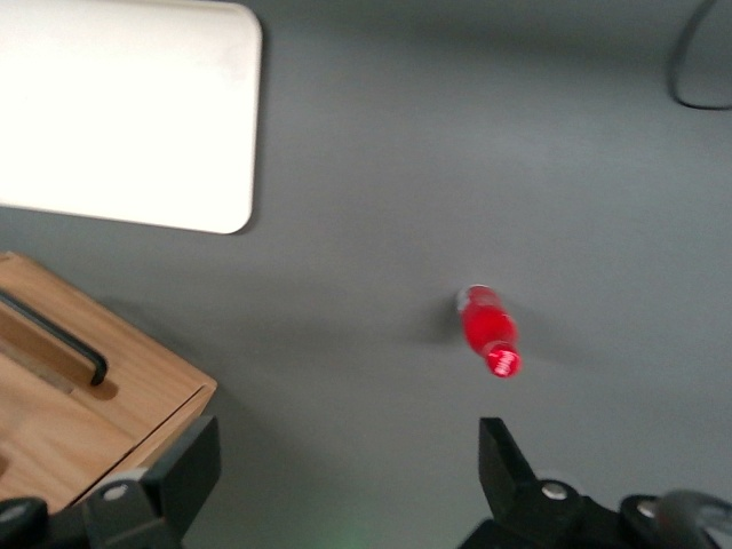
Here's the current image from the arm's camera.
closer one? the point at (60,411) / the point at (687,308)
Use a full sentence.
In this photo, of the point at (60,411) and the point at (687,308), the one closer to the camera is the point at (60,411).
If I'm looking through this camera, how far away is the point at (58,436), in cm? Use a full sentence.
From the lens, the point at (58,436) is about 40.8 centimetres away.
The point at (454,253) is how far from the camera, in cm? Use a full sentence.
The range from the camera to the point at (454,253) is 55.4 centimetres.
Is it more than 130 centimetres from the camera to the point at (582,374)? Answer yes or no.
No
